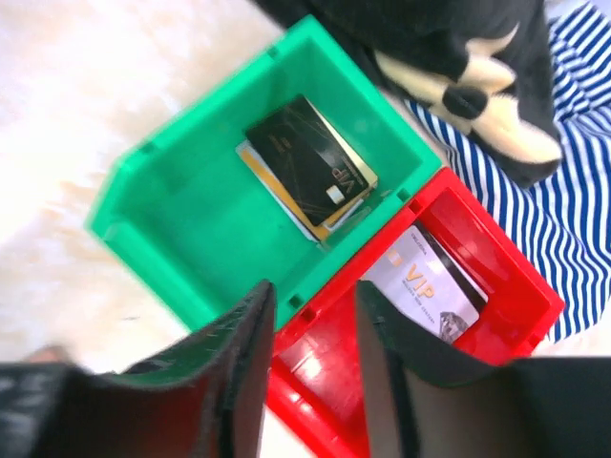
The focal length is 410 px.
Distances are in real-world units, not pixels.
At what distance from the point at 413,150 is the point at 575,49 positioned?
0.209 m

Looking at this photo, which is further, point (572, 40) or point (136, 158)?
point (572, 40)

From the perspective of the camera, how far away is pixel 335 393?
0.960 feet

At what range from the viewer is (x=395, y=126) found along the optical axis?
0.803ft

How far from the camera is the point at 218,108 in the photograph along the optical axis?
231mm

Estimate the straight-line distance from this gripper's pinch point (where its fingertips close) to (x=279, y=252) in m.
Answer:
0.150

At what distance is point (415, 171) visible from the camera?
0.244 meters

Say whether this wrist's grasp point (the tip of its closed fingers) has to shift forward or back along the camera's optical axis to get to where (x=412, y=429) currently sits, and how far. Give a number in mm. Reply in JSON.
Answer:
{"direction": "back", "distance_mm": 87}

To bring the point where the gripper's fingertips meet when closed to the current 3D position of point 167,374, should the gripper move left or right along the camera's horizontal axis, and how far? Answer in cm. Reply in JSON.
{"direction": "left", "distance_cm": 2.7}

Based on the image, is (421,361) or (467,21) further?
(467,21)

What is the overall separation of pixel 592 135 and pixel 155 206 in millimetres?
325

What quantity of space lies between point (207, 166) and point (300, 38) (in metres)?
0.109

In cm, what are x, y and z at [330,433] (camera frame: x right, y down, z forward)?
(1.6, 12.4, 24.8)

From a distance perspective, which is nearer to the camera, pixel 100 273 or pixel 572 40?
pixel 100 273

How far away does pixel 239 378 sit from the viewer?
8.3cm

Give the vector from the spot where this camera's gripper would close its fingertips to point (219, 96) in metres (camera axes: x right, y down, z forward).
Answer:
(-0.051, -0.094, 0.081)

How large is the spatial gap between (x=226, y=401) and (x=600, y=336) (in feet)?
1.258

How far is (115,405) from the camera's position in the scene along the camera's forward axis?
0.041m

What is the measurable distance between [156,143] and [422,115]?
0.657 ft

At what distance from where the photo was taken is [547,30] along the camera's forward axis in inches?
12.14

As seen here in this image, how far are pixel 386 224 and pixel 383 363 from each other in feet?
0.516

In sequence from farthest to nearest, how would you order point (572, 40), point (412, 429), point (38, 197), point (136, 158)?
point (572, 40), point (38, 197), point (136, 158), point (412, 429)

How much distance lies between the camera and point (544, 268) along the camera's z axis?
313 millimetres

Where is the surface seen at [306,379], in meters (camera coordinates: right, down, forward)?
(0.001, 0.106, 0.290)

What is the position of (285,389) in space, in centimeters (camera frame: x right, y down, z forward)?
(-1.1, 9.6, 24.6)

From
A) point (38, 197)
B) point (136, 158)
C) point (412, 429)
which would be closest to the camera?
point (412, 429)

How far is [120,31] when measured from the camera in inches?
11.83
